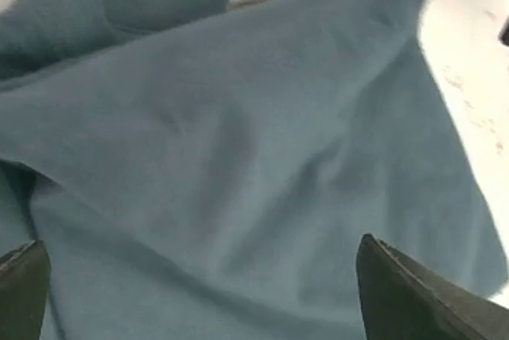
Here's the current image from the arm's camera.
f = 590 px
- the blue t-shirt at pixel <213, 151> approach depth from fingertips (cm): 5.8
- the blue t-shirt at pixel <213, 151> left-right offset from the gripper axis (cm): 0.4 right
